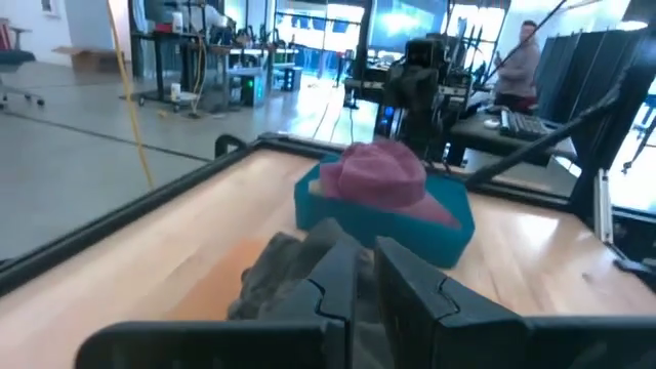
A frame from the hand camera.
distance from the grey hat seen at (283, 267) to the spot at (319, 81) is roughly 4828mm
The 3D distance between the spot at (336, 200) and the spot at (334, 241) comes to 177mm.
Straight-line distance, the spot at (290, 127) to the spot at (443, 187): 3566mm.
